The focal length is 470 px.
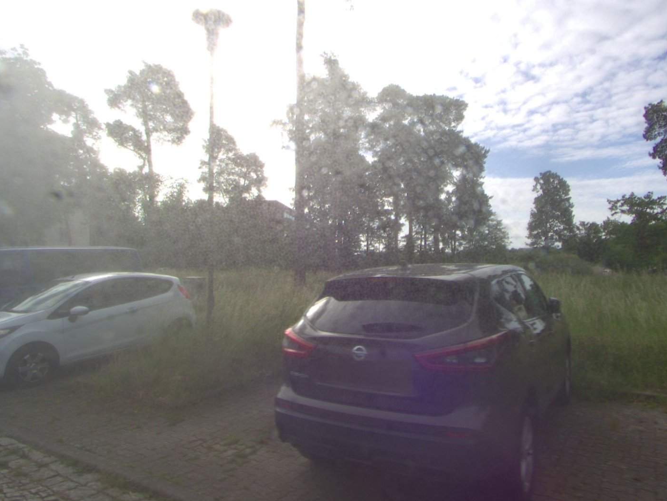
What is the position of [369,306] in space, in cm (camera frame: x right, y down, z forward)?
(30, 44, 380)

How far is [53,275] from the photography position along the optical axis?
9.14 m

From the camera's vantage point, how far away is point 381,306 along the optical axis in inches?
147

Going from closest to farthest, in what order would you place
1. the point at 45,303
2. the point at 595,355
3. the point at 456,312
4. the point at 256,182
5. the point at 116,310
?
the point at 456,312 → the point at 595,355 → the point at 45,303 → the point at 116,310 → the point at 256,182

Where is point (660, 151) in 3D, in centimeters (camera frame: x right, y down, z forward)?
(2708, -784, 3851)

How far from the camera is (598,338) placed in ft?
24.5

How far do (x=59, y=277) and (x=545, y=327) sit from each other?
7543mm

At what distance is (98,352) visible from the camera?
7.31 metres

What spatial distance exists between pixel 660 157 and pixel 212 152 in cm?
4359

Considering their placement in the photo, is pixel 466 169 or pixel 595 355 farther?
pixel 466 169

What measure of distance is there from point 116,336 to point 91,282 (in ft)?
2.96

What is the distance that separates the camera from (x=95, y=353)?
7.24 m

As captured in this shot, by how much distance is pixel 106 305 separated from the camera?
7498mm

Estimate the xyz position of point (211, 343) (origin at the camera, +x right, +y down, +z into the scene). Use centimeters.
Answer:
(-171, 124, 659)

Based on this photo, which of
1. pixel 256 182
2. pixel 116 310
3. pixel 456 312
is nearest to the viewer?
pixel 456 312

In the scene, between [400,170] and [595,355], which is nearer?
[595,355]

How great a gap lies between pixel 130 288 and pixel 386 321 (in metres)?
7.77

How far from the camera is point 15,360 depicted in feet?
20.5

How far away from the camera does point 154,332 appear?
6763 millimetres

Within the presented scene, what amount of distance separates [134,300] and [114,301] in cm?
45

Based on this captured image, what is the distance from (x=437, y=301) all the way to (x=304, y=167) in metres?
17.2

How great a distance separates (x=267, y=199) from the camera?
65.2m

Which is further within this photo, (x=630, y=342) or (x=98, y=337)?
(x=98, y=337)
